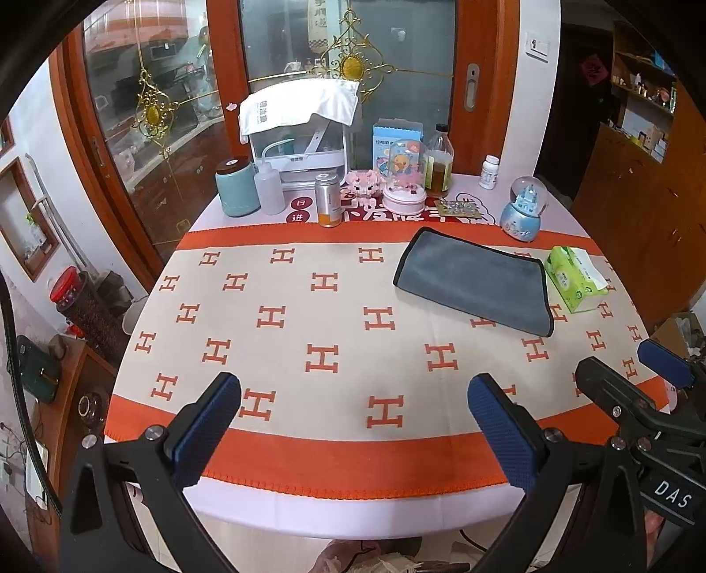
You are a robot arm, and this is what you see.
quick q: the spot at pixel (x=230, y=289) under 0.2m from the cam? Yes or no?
No.
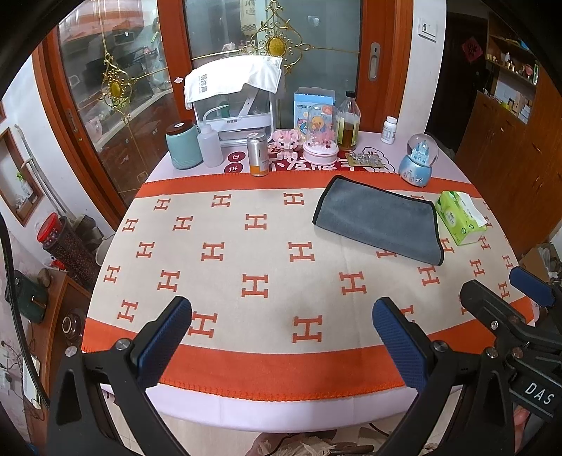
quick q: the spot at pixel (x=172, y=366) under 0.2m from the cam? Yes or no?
No.
